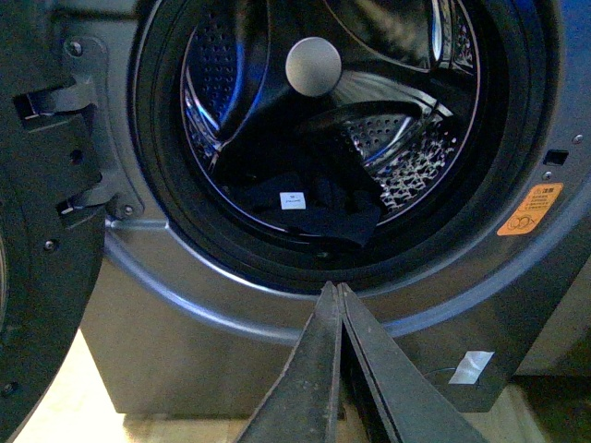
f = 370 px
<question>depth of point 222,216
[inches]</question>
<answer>17.2 inches.</answer>
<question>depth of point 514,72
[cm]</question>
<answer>31.4 centimeters.</answer>
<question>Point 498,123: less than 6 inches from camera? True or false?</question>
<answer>False.</answer>
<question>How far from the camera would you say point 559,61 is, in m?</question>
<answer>0.297 meters.</answer>
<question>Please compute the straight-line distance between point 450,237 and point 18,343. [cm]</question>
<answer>42.5 centimeters.</answer>
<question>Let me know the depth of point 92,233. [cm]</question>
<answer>32.7 centimeters.</answer>
